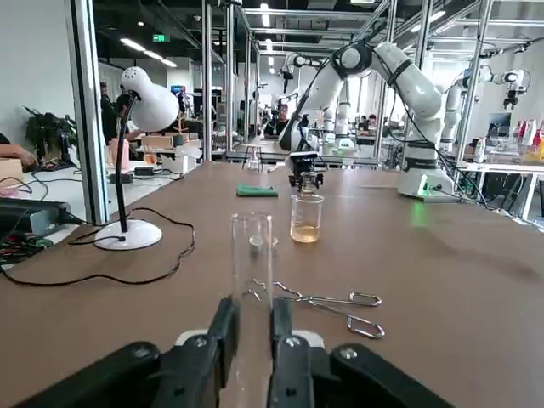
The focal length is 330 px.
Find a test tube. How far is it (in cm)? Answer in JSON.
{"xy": [252, 229], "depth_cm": 14.1}
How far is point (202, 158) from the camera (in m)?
2.002
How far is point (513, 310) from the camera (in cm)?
50.5
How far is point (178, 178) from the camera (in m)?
1.468
